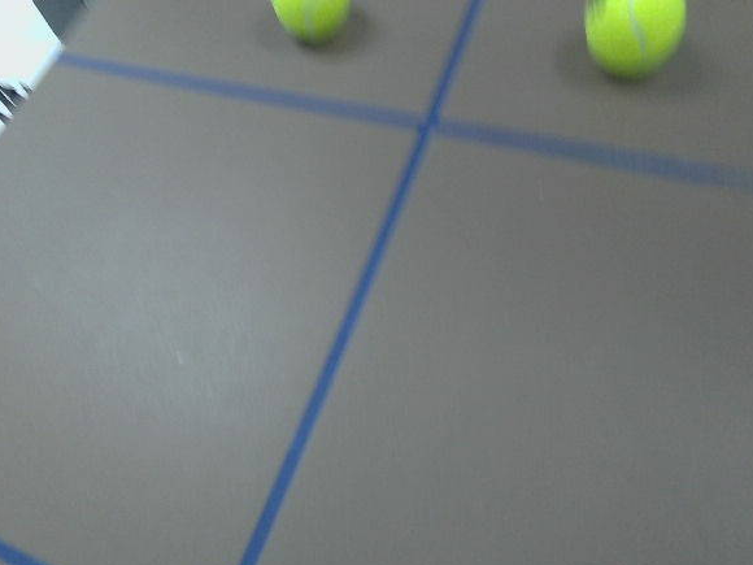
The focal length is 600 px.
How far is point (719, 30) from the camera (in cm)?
48.6
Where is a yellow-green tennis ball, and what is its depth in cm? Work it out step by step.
Position in the image: (634, 35)
Edge pixels: (587, 38), (680, 38)
Apparent size = 680 − 587 = 93 px
Actual size ≈ 6.6 cm
Depth = focal length × actual size ÷ apparent size = 600 × 6.6 ÷ 93 = 42.6 cm
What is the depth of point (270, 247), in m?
0.464
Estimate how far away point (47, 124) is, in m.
0.573
